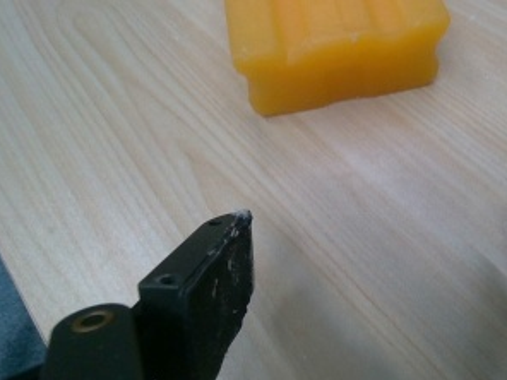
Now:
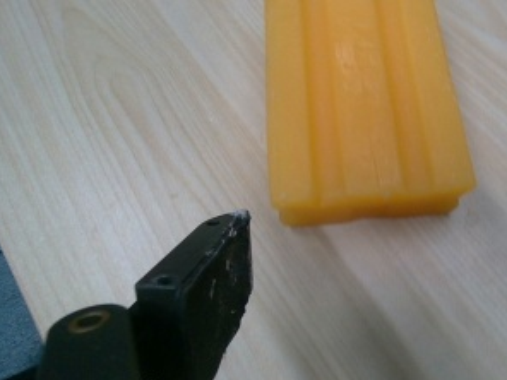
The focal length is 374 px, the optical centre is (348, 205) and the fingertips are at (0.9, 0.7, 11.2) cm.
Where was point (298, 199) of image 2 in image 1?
[261, 52]
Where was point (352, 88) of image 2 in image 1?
out of view
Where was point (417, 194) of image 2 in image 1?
[388, 36]
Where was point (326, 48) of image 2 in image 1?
out of view
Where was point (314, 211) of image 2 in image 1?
[282, 74]
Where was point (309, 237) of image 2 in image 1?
[284, 124]
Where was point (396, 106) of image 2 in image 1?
out of view
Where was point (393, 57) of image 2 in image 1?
out of view
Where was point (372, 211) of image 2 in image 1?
[347, 79]
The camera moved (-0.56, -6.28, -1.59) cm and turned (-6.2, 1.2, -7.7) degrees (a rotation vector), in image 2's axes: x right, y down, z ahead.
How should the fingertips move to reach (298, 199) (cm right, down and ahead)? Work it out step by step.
Same point in image 1: (261, 52)
Lens distortion: small
With the camera's turn undone = (261, 52) rotated by (6.2, -1.2, 7.7) degrees = (273, -10)
Parallax in y = -10 − 199 = -209 px
Pixels from centre = -10 − 205 = -215 px
Depth = (focal length × move down − pixels from centre × move ahead) / parallax = (374 × (-6.28) − (-215) × (-1.59)) / (-209) = (-2348.72 − 341.85) / (-209) = -2690.57 / (-209) = 12.9 cm
Right of the camera = (x − centre x) × depth / focal length = (298 − 348) × 12.9 / 374 = -1.7 cm
Down from the camera = (y − centre y) × depth / focal length = (199 − 205) × 12.9 / 374 = -0.2 cm
From the fingertips = (right, down, depth) − fingertips = (-1.7, -0.2, 12.9) − (0.9, 0.7, 11.2) = (-2.6, -0.9, 1.7) cm
If I closed now, would that point be between the fingertips? no
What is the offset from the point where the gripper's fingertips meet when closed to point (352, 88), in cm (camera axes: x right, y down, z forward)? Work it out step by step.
Same point in image 1: out of view, so can't triangulate
Depth ≈ 14.5 cm
Right of the camera = (x − centre x) × depth / focal length = (352 − 348) × 14.5 / 374 = 0.2 cm
Down from the camera = (y − centre y) × depth / focal length = (88 − 205) × 14.5 / 374 = -4.5 cm
From the fingertips = (right, down, depth) − fingertips = (0.2, -4.5, 14.5) − (0.9, 0.7, 11.2) = (-0.7, -5.2, 3.3) cm
If I closed now, would that point be between the fingertips? no
